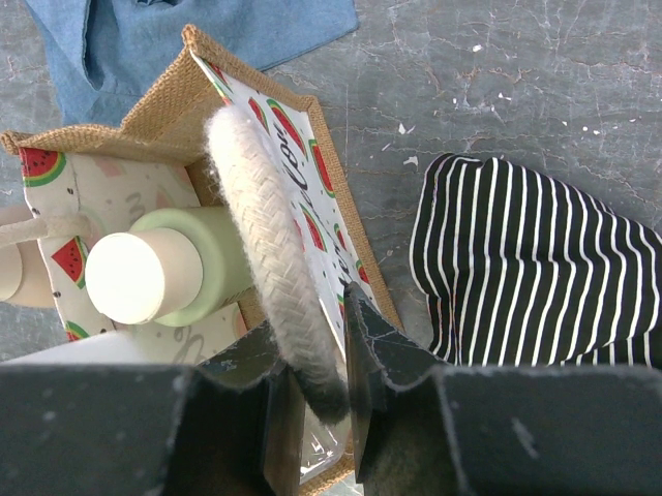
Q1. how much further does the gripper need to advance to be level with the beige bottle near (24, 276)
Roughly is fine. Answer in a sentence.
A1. Counting only the direction the gripper points, the beige bottle near (24, 276) is ahead of the jaw tips by 6 cm.

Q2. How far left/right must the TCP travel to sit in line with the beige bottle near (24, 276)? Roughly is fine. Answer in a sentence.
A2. To be in line with the beige bottle near (24, 276), the fingertips should slide 18 cm left.

